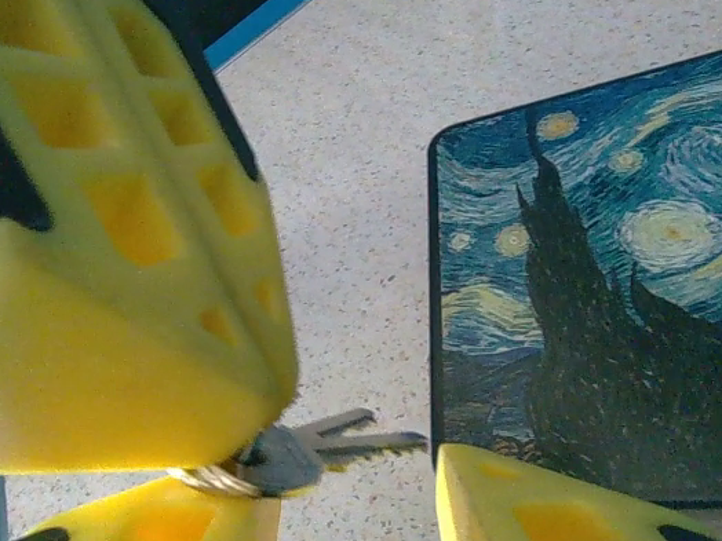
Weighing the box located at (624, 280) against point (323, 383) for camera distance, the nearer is the box located at (624, 280).
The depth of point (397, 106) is 43.6 centimetres.
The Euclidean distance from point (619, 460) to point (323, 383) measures 18.6 centimetres.
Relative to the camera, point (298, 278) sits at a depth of 37.1 centimetres.
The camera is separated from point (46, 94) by 5.2 centimetres.
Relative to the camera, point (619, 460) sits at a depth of 15.5 centimetres.
